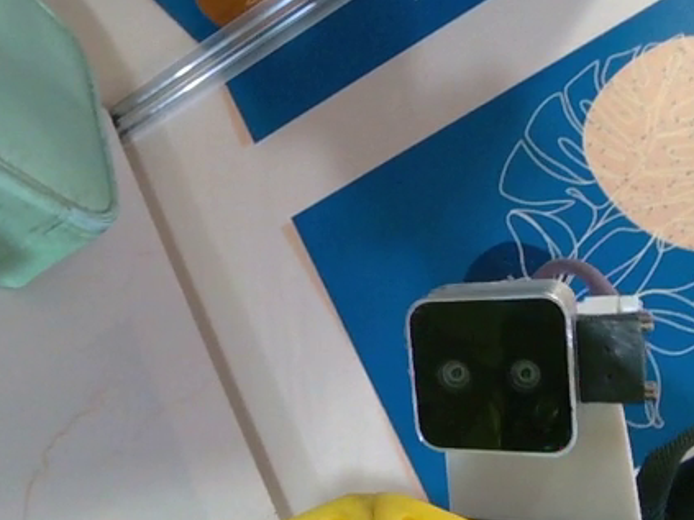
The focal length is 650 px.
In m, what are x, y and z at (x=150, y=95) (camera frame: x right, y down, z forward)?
(-0.254, -0.212, 0.848)

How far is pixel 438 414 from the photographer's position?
17.2 cm

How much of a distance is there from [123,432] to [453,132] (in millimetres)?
483

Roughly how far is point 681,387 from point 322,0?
0.612 m

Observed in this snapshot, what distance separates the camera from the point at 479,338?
6.56 inches

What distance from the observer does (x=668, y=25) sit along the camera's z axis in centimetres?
70.4

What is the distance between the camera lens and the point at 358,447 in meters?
0.705

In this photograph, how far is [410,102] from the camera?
2.539 feet

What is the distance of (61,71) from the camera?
51.2cm

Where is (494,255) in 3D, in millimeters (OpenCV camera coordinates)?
(163, -5, 708)

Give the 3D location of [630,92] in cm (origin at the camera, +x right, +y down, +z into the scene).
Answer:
(31.1, -18.3, 70.3)

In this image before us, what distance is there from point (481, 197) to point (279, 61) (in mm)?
319

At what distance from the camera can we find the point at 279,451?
0.729 meters

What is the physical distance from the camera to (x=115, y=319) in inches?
22.18

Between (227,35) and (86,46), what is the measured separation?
0.171 metres

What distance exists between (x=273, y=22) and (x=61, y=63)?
363mm

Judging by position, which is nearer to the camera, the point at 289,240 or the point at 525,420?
the point at 525,420

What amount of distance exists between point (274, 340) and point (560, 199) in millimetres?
360

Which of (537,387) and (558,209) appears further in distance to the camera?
(558,209)

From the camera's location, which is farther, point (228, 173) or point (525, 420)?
point (228, 173)

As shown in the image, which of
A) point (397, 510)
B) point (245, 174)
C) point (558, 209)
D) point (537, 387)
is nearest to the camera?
point (397, 510)

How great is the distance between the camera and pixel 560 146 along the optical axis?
71.3 cm

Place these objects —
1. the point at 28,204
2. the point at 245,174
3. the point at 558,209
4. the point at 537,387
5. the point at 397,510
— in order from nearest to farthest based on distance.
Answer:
the point at 397,510, the point at 537,387, the point at 28,204, the point at 558,209, the point at 245,174
